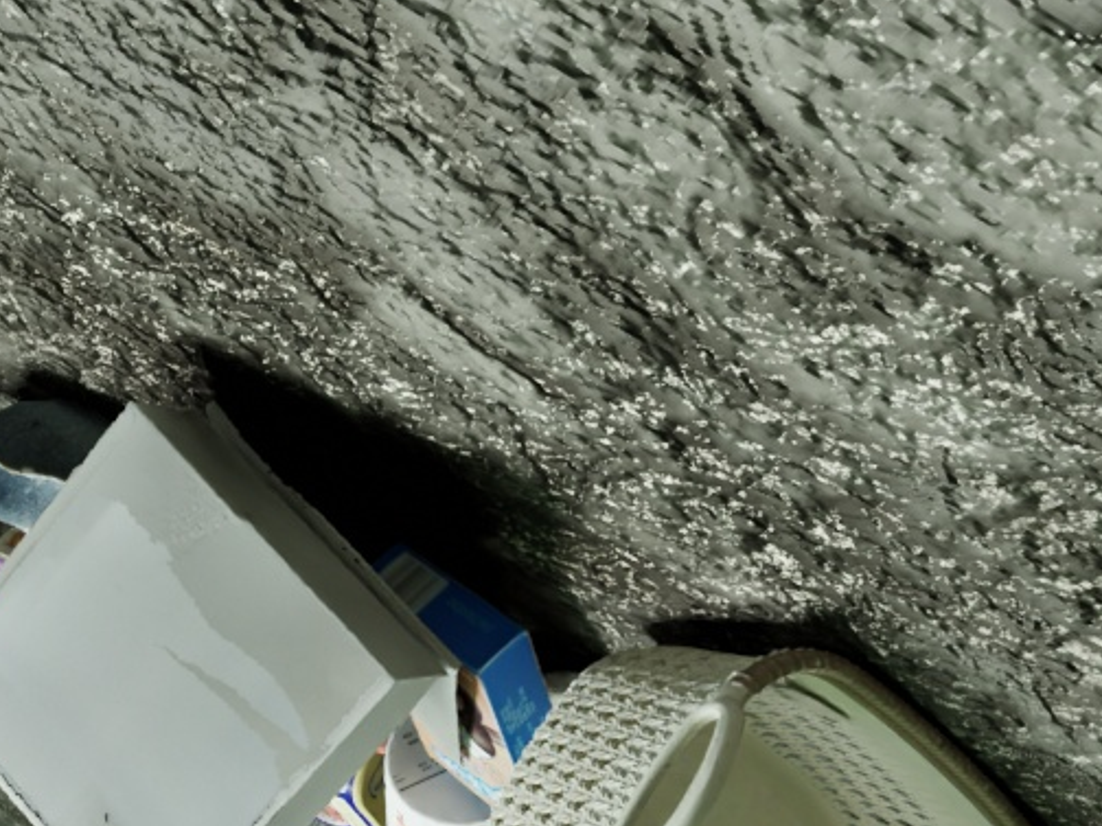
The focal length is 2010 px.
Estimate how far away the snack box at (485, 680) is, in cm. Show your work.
Edge pixels: (423, 560), (483, 801)
Real size ~ 11.7 cm
Size in pixels = sqrt((483 - 423)**2 + (801 - 560)**2) = 248 px
Distance from the camera = focal length * real size / size in pixels = 2010 * 11.7 / 248 = 94.8 cm
